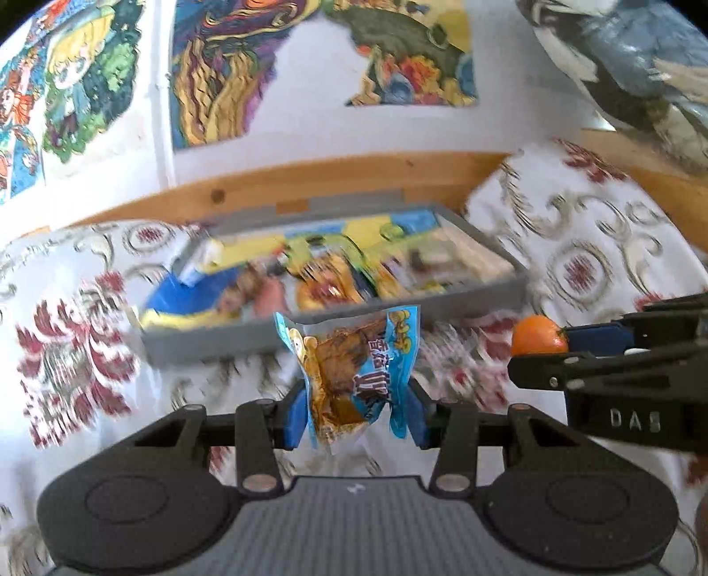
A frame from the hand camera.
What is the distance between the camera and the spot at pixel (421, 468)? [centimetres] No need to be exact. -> About 19 cm.
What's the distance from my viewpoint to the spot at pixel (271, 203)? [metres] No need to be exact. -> About 0.45 m.
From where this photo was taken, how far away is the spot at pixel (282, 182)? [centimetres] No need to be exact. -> About 44 cm.
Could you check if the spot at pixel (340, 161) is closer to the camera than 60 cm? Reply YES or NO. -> YES.
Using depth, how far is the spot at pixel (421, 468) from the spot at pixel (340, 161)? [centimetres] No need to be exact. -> About 40 cm.
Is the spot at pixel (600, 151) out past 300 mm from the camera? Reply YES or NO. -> YES.
